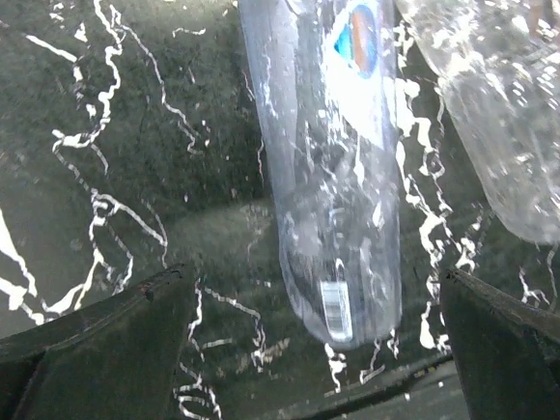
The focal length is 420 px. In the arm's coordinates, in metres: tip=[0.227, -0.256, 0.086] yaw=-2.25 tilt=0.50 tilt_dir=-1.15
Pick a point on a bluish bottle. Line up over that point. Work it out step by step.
Bluish bottle: pixel (336, 185)
Going straight down, the gripper lands at: (300, 242)
Offset right in the picture ≈ 0.014 m
Offset up in the picture ≈ 0.024 m
Picture right, in the arm's axes = (cos(yaw), sin(yaw)) = (cos(-2.25), sin(-2.25)) = (-0.628, -0.778)
Picture up, in the arm's axes = (-sin(yaw), cos(yaw)) = (0.778, -0.628)
Move = offset right × picture right + offset up × picture up = 0.014 × (-0.628, -0.778) + 0.024 × (0.778, -0.628) = (0.010, -0.026) m
New position = tip + move = (0.227, -0.256) + (0.010, -0.026) = (0.237, -0.282) m
Length of the move = √(0.010² + (-0.026)²) = 0.028 m
Lined up before the move (within 0.02 m)? 0.028 ≥ 0.02, so no
